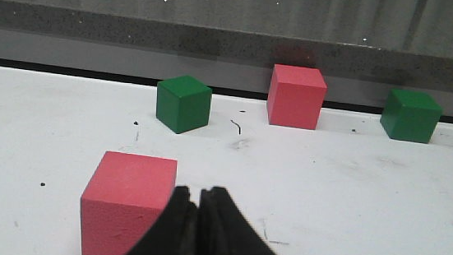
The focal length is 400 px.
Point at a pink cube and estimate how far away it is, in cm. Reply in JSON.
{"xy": [298, 88], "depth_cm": 48.8}
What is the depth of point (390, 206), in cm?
40.1
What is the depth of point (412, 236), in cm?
36.6
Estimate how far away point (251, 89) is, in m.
0.576
